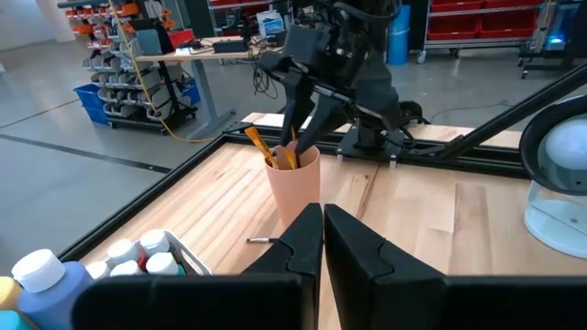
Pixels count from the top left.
Could you work out how far sideways the hand has to go to line up with the cup at 294,183? Report lengths in centimeters.
Answer: 1.3 cm left
What's the camera's distance to the cup at 294,183? Report lengths in centimeters.
Answer: 39.0 cm
